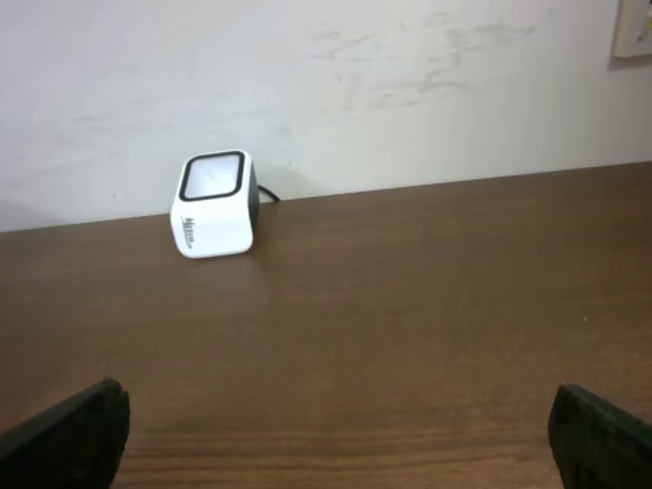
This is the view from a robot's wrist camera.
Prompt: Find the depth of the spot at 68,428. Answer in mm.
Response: 76 mm

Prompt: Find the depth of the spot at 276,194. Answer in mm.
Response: 641 mm

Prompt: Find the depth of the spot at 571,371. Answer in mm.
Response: 305 mm

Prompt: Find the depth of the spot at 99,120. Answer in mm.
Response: 596 mm

